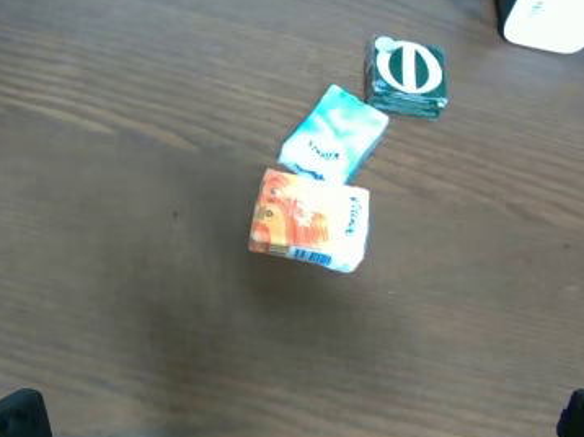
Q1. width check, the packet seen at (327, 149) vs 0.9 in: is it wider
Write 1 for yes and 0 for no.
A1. 1

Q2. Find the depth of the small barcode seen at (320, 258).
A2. 0.346 m

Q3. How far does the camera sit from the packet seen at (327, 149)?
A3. 0.373 m

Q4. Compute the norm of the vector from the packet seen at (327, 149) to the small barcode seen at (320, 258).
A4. 0.080 m

